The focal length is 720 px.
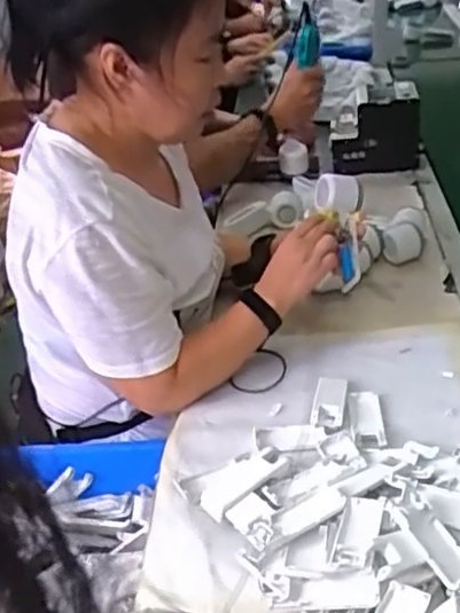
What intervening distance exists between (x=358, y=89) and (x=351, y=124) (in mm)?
66

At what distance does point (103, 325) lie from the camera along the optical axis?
2.917 feet

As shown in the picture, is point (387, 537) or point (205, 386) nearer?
point (387, 537)

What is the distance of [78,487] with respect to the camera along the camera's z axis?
0.967 meters

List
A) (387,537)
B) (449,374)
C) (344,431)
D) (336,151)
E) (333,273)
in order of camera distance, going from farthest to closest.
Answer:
(336,151) > (333,273) > (449,374) > (344,431) > (387,537)

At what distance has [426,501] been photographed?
664 millimetres

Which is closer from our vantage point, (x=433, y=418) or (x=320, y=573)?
(x=320, y=573)

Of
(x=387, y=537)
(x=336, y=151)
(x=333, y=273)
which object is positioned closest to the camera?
(x=387, y=537)

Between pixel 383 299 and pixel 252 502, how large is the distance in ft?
1.631

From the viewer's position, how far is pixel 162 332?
90.9 cm

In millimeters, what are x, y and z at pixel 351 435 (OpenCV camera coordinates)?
(140, 149, 813)

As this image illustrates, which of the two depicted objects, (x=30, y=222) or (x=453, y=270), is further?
(x=453, y=270)

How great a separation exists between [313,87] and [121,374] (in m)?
0.872

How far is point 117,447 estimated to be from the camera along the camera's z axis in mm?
957

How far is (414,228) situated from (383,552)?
0.714 meters

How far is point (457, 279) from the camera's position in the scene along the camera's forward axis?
44.98 inches

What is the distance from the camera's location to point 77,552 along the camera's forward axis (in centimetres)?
90.0

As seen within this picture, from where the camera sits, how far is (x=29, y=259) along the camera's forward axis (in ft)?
2.831

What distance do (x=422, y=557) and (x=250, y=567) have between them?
0.529ft

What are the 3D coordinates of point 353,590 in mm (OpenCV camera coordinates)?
(110, 254, 607)

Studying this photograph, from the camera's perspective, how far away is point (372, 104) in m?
1.471

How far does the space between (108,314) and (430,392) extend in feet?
1.338

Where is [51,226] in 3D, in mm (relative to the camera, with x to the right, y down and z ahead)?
(-195, -82, 853)
